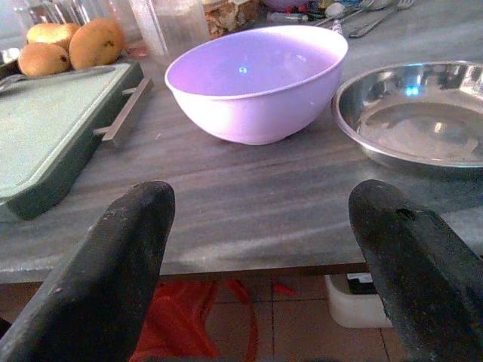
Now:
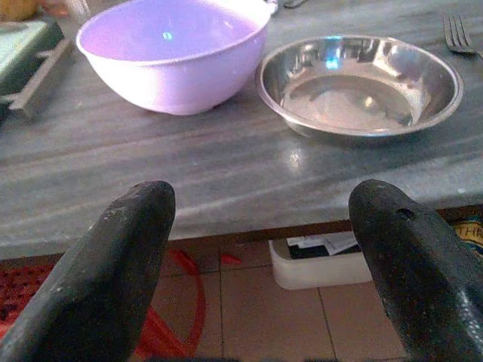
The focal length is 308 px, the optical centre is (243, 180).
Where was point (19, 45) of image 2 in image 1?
[109, 85]
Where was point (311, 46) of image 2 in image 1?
[390, 74]
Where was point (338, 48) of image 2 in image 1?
[419, 75]
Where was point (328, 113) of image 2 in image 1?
[410, 141]
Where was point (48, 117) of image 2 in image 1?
[132, 147]
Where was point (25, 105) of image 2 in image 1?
[114, 136]
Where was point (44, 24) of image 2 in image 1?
[128, 65]
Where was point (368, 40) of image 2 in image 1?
[453, 66]
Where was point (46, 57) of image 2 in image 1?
[130, 94]
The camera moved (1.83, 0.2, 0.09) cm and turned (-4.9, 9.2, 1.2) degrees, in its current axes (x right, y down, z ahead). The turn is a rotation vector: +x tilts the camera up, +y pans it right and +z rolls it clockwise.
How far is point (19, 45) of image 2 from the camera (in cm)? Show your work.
In image 1: (109, 85)
Lens distortion: small
Without the rotation = (109, 85) rotated by (4.9, -9.2, -1.2) degrees = (37, 49)
Disparity in x = 37 - 19 = 18 px
Pixels from centre = 37 - 243 = -206 px
Depth = (focal length × move right - pixels from centre × move ahead) / disparity = (308 × 1.83 - (-206) × 0.09) / 18 = (563.64 - (-18.54)) / 18 = 582.18 / 18 = 32.3 cm
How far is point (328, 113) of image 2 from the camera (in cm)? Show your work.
In image 1: (410, 141)
Lens distortion: small
Without the rotation = (410, 141) rotated by (4.9, -9.2, -1.2) degrees = (351, 115)
Disparity in x = 351 - 328 = 23 px
Pixels from centre = 351 - 243 = 108 px
Depth = (focal length × move right - pixels from centre × move ahead) / disparity = (308 × 1.83 - 108 × 0.09) / 23 = (563.64 - 9.72) / 23 = 553.92 / 23 = 24.1 cm
